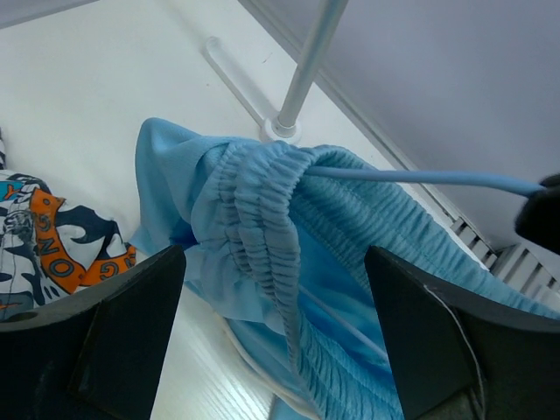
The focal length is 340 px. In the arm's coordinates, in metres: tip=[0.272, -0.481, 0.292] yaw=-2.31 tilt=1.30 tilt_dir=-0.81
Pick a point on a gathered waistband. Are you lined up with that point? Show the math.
Gathered waistband: pixel (262, 219)
Spot straight below the gripper: (276, 257)
Error right in the image ≈ -0.011 m
Error up in the image ≈ 0.009 m
Image right, in the arm's axes = (cos(yaw), sin(yaw)) = (cos(-2.31), sin(-2.31)) = (-0.674, -0.739)
Image up, in the arm's axes = (-sin(yaw), cos(yaw)) = (0.739, -0.674)
Move = error right × image right + error up × image up = -0.011 × (-0.674, -0.739) + 0.009 × (0.739, -0.674) = (0.014, 0.002) m
Goal = tip + move = (0.272, -0.481) + (0.014, 0.002) = (0.286, -0.479) m
Length of the move = √(0.014² + 0.002²) = 0.014 m
Lined up (within 0.02 m)? 0.014 < 0.02, so yes
